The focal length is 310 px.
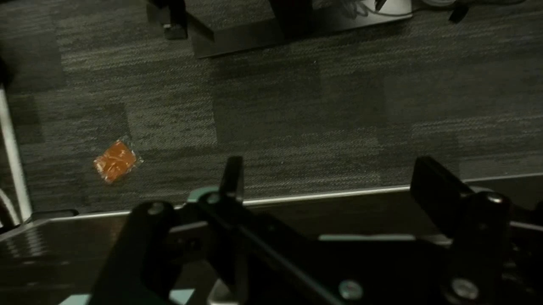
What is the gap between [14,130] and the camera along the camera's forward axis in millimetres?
1085

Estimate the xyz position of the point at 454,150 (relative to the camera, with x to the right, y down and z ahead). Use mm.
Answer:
(558, -8, 957)

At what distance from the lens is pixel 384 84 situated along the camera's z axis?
0.951m

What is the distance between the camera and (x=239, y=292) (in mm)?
100

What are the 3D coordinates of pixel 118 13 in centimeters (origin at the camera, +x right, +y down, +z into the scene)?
(-48.9, -44.4, 98.8)

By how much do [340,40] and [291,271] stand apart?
96.7cm

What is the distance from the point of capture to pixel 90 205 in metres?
1.072

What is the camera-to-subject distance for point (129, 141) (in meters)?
1.034

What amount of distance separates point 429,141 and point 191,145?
0.750 m

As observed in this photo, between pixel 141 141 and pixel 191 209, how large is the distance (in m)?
1.003

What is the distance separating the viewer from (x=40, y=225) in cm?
82.1

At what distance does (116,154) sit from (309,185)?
65.2 cm

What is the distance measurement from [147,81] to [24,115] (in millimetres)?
466

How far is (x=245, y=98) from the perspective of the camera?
988mm

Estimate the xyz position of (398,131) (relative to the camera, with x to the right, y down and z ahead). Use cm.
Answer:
(38.9, -6.8, 96.4)

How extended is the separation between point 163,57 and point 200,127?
250mm

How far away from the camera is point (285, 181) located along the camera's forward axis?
39.60 inches

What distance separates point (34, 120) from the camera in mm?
1068
